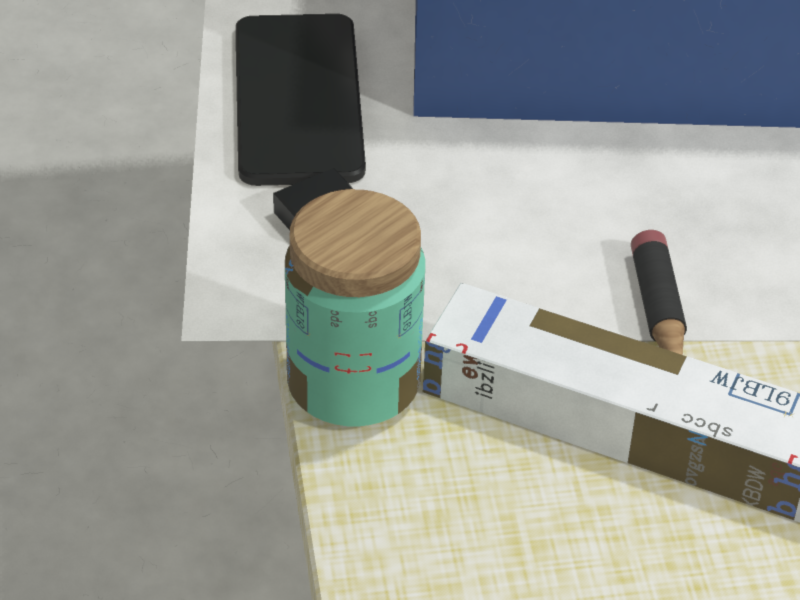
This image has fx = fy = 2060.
farther from camera: the phone or the jar? Format: JSON
Answer:
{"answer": "phone"}
What is the length of the jar at its widest or tallest, whichever is longer (cm)? Format: JSON
Answer:
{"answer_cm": 11.4}
Could you work out the distance between the marker at 659,290 and the phone at 297,99 (cm)? Format: JSON
Answer:
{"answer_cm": 24.4}
Give me the width of the jar, please. I need it in cm. Format: JSON
Answer:
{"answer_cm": 6.4}
distance from camera to the marker (cm)? Format: JSON
Answer:
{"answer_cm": 103.1}
